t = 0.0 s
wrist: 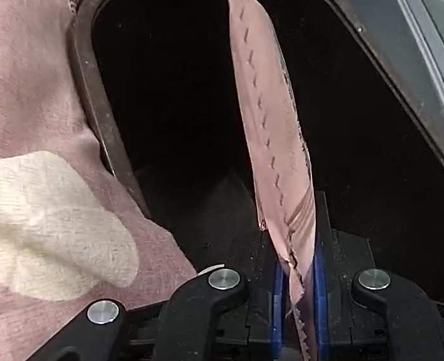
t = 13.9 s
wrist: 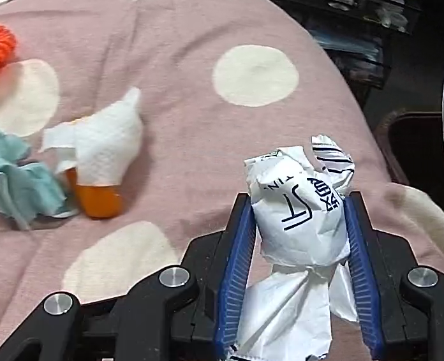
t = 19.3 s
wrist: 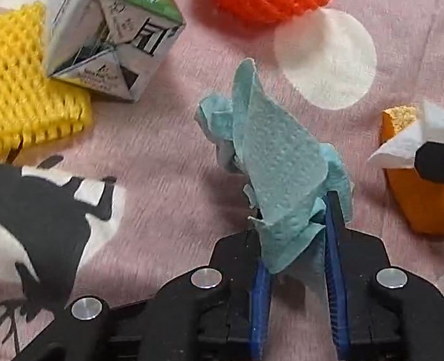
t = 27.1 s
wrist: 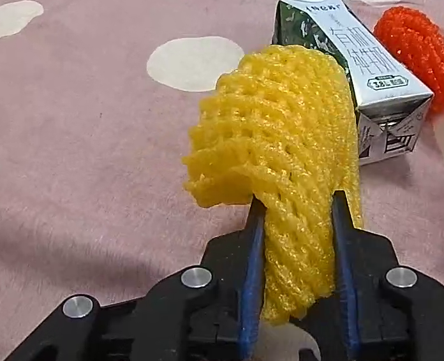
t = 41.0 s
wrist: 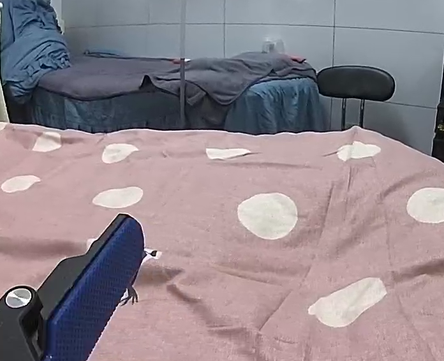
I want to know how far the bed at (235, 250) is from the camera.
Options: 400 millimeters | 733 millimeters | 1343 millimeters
400 millimeters
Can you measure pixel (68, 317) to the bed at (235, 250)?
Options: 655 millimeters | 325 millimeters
325 millimeters
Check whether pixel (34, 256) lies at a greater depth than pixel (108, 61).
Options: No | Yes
No
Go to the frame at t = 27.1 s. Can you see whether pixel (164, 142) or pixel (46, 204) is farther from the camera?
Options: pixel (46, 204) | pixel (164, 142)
pixel (164, 142)
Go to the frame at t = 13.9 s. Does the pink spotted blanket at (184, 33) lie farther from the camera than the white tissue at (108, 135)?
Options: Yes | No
Yes
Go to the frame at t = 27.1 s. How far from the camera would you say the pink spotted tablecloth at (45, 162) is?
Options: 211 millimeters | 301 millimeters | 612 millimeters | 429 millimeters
211 millimeters
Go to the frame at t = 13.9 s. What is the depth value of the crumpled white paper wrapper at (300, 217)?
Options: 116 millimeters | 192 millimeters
116 millimeters
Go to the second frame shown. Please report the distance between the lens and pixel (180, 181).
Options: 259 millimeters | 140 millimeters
259 millimeters
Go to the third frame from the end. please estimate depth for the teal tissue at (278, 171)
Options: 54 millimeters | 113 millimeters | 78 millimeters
113 millimeters
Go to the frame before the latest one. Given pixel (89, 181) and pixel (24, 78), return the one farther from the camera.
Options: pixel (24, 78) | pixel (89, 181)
pixel (24, 78)
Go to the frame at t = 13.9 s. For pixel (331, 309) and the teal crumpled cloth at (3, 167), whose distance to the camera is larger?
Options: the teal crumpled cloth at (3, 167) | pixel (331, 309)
the teal crumpled cloth at (3, 167)
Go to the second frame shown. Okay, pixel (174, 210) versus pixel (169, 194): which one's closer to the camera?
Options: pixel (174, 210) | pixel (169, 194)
pixel (174, 210)
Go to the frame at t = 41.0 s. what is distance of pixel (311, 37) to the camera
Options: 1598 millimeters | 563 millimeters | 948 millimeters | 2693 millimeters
1598 millimeters
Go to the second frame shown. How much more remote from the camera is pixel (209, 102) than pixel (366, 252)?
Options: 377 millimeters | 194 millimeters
194 millimeters
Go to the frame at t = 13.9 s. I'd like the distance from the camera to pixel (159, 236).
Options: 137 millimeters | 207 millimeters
207 millimeters
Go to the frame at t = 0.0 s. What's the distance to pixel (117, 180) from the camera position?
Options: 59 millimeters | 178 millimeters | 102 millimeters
178 millimeters
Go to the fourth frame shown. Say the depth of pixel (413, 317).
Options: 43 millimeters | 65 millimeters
65 millimeters
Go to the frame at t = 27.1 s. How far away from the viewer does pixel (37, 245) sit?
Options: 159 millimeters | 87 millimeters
159 millimeters
